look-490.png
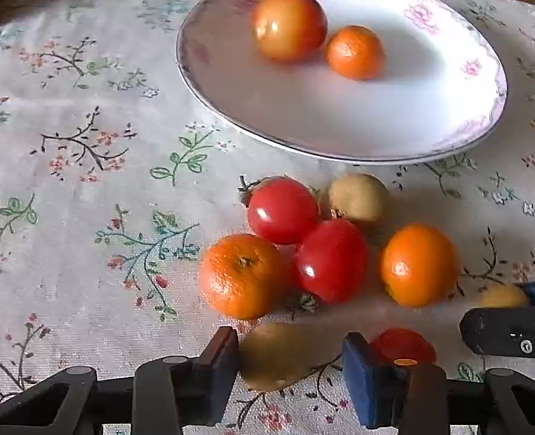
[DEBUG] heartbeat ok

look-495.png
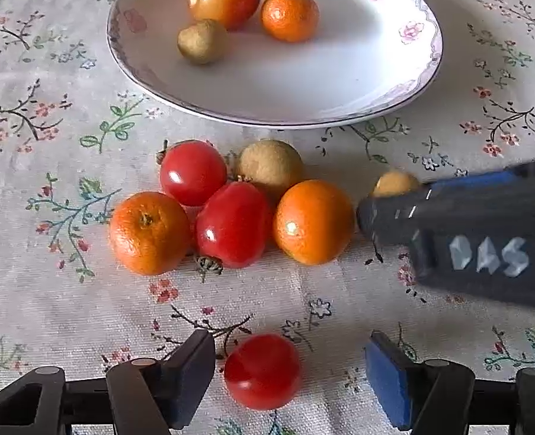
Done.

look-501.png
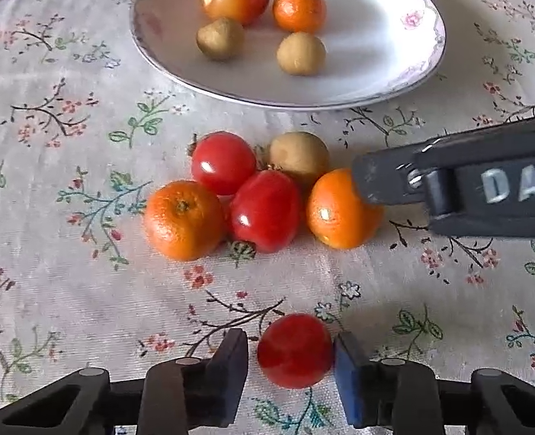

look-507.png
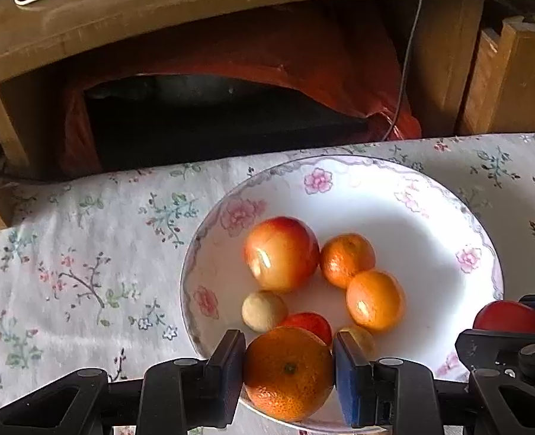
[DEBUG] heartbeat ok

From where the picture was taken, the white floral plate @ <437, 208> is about 27.4 centimetres away.
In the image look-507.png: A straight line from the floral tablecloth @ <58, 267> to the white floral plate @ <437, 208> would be 26.9 centimetres long.
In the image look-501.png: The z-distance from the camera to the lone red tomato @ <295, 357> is 14.1 centimetres.
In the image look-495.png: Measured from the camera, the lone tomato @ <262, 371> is 14.6 centimetres away.
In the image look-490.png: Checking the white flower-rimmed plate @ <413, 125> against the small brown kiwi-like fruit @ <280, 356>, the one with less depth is the small brown kiwi-like fruit.
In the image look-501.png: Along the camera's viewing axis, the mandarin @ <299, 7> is 23.9 centimetres out.
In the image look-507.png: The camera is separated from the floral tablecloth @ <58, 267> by 30.0 centimetres.
